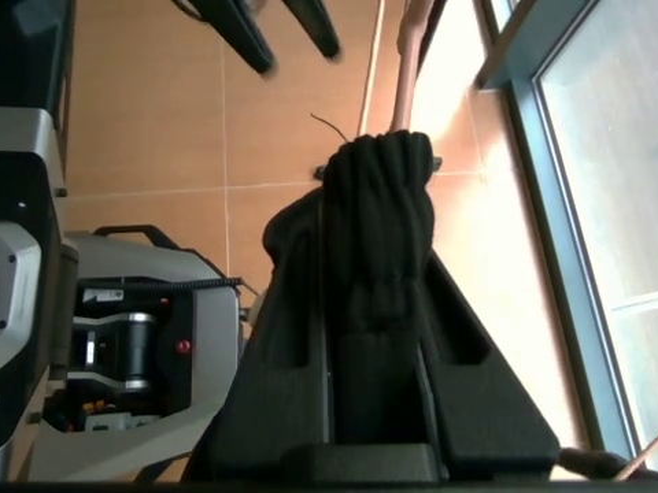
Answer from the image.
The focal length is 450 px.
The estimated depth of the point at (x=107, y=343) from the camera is ninety-nine centimetres.
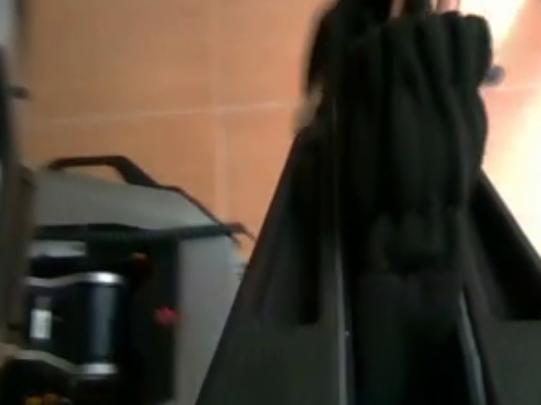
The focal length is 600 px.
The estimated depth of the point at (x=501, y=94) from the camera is one hundred thirty-one centimetres.
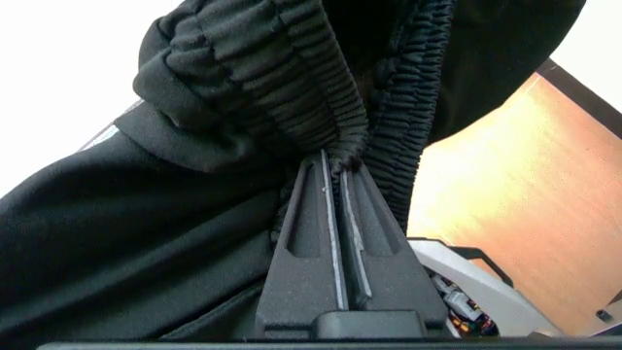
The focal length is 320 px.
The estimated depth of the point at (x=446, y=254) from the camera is ninety-three centimetres.
